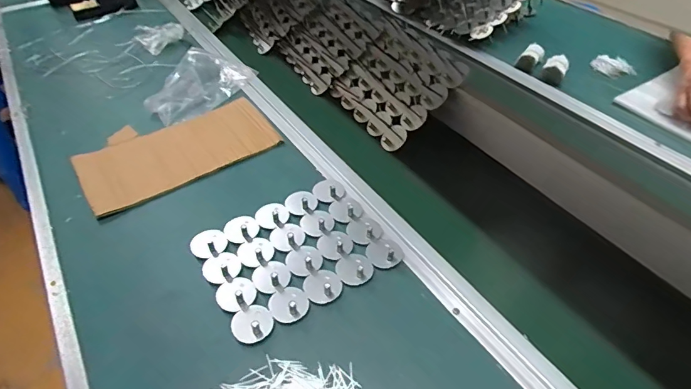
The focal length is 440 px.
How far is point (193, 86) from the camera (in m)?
0.775
